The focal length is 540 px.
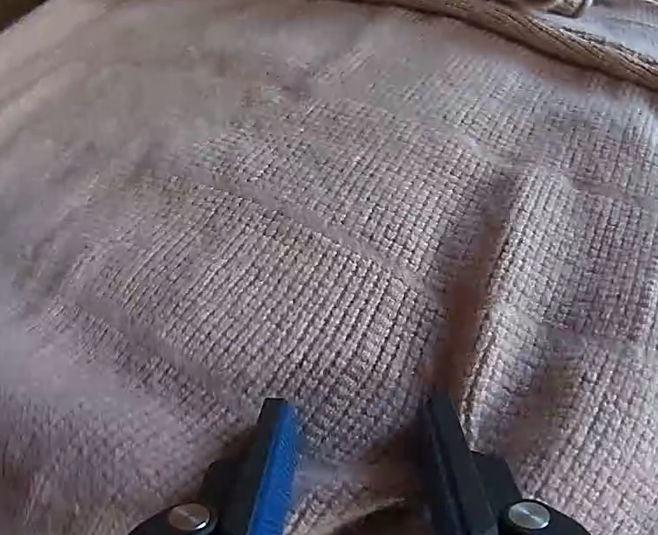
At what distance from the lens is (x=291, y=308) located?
0.477ft

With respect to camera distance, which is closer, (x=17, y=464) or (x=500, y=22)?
(x=17, y=464)

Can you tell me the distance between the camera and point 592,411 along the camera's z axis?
0.375ft

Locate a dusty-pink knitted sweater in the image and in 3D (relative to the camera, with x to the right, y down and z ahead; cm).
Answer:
(362, 174), at (1.1, -3.1, 17.6)

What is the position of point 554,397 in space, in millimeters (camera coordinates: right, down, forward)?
(55, 32, 120)

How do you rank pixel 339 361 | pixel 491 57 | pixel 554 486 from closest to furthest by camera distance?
1. pixel 554 486
2. pixel 339 361
3. pixel 491 57

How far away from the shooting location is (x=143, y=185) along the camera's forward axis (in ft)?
0.601

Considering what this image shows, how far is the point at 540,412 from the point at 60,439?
123 mm

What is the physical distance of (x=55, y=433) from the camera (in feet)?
0.413

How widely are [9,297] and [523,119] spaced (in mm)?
196

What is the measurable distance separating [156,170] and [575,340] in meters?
0.151

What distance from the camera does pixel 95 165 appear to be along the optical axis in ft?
0.641

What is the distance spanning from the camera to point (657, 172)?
0.164 m

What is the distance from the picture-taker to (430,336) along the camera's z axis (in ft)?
0.449

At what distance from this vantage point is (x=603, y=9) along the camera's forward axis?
0.734ft

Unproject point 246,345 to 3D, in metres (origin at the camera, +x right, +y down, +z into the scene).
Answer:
(-0.022, 0.021, 0.140)

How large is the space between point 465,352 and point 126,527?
96 millimetres
